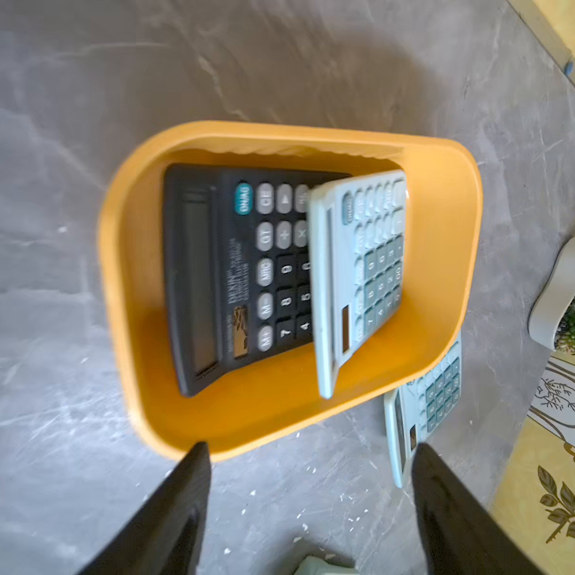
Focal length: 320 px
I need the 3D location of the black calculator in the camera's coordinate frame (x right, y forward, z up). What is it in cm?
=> -4.0, 18.4, 3.6
